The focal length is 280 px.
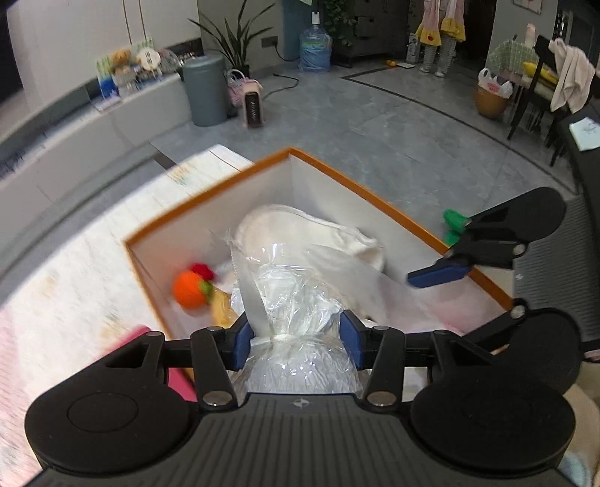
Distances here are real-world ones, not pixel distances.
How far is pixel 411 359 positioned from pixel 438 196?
3.597ft

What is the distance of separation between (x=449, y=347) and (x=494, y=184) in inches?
54.52

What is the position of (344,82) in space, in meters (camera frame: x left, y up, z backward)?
(-0.326, 1.274, -1.818)

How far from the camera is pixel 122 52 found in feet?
3.309

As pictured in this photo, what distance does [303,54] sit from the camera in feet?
6.106

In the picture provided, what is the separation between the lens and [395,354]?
79 millimetres

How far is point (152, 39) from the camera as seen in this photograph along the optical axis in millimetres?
1118

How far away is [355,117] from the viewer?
1422 mm

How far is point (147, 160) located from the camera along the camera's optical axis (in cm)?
123.4

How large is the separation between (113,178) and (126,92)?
50.4 cm

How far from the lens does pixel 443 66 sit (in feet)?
6.983

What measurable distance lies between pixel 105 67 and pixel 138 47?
22.8 cm

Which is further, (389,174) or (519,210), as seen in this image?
(389,174)

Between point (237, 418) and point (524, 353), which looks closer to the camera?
point (237, 418)

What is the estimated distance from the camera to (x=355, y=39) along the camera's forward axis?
187.3 centimetres

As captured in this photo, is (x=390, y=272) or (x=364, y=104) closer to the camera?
(x=390, y=272)

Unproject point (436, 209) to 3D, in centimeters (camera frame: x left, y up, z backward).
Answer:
(-51.1, 15.6, -96.6)
